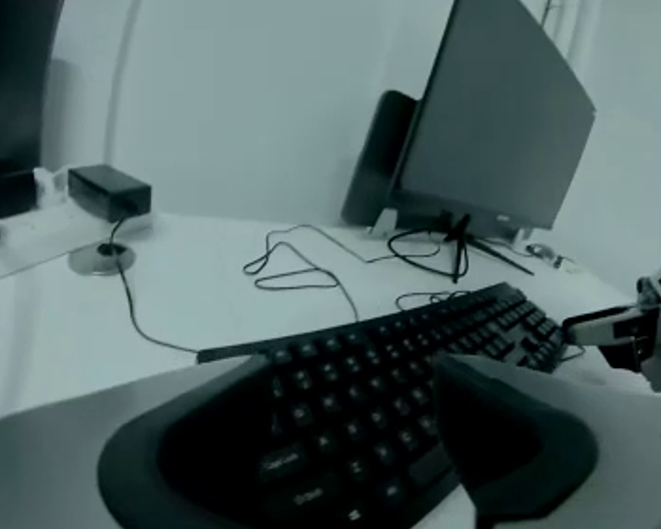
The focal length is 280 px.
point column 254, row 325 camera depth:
25.6 cm
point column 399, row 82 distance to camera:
49.6 cm
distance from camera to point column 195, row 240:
34.1 cm
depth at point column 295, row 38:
37.9 cm
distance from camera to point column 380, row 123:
40.3 cm
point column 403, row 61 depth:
47.4 cm
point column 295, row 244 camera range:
41.0 cm
